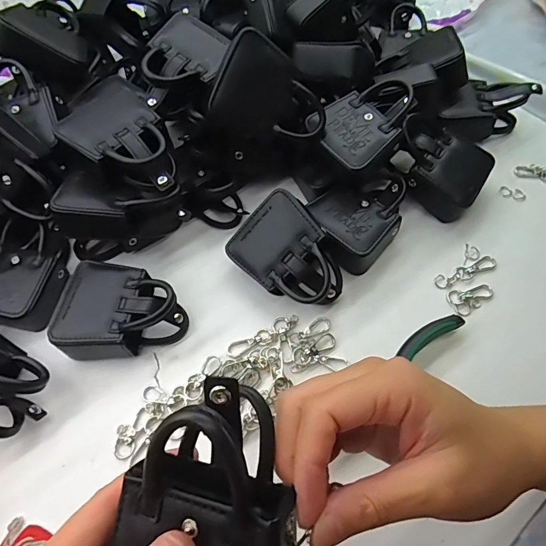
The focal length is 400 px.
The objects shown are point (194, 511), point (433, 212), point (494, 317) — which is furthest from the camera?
point (433, 212)

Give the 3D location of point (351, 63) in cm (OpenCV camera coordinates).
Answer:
(7.5, -19.9, 38.4)

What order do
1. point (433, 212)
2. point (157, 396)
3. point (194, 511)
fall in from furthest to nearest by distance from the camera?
point (433, 212), point (157, 396), point (194, 511)

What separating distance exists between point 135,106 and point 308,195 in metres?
0.178

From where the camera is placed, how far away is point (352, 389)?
173mm

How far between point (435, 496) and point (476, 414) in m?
0.049

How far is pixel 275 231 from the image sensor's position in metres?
0.339

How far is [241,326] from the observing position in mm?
347

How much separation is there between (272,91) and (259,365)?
0.230 meters

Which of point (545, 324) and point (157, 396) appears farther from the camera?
point (545, 324)

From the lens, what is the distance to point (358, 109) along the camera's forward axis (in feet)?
1.217

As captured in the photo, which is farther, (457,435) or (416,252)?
(416,252)

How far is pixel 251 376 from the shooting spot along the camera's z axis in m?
0.324

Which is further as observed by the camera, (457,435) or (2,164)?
(2,164)

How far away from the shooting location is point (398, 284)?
0.371 m

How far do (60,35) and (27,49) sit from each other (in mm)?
35

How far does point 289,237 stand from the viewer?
0.333 meters

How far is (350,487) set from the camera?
163mm

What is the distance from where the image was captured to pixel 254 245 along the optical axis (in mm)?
344

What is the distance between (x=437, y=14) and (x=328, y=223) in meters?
0.428

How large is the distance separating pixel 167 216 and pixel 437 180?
9.77 inches

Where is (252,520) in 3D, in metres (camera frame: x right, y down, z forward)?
(-0.008, 0.089, 0.146)

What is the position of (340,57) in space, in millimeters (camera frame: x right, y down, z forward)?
(64, -206, 387)
